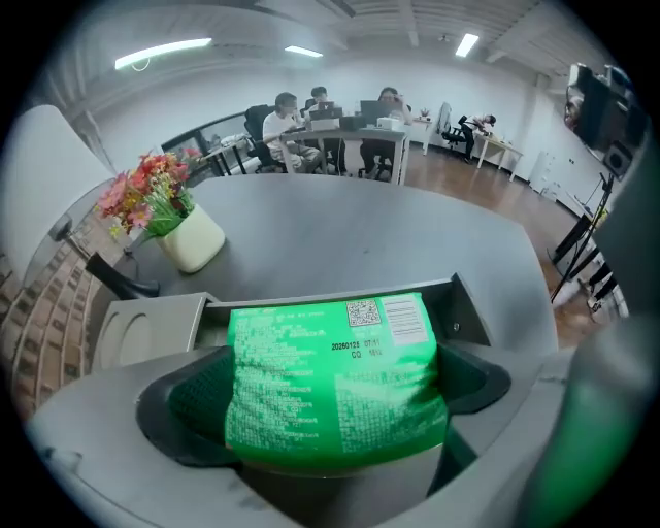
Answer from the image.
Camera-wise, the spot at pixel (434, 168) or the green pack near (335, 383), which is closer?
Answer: green pack near (335, 383)
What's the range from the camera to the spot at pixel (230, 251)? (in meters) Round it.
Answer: 0.23
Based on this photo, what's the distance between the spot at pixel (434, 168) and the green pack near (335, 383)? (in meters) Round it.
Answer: 3.41
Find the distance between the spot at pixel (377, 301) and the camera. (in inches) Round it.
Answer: 4
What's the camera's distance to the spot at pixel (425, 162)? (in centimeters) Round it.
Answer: 248
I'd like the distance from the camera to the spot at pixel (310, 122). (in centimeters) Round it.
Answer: 101
